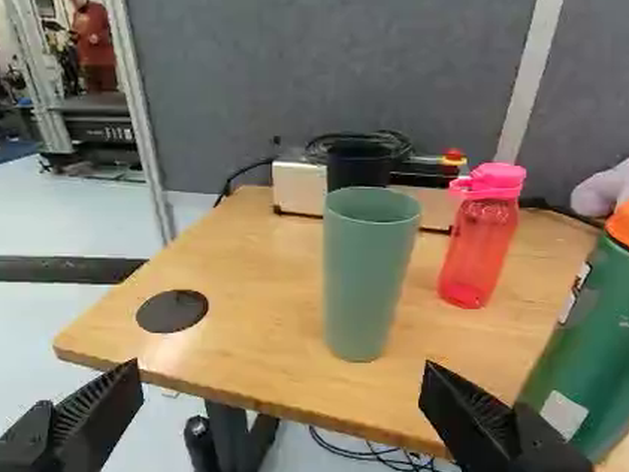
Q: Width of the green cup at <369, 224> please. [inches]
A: approx. 2.8 inches
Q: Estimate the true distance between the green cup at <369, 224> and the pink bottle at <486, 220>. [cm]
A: approx. 19.3 centimetres
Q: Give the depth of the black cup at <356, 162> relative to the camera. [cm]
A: approx. 45.0 centimetres
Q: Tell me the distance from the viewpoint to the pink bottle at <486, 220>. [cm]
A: approx. 39.6 centimetres
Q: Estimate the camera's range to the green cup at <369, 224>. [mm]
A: approx. 286 millimetres
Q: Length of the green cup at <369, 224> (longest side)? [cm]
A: approx. 17.9 centimetres
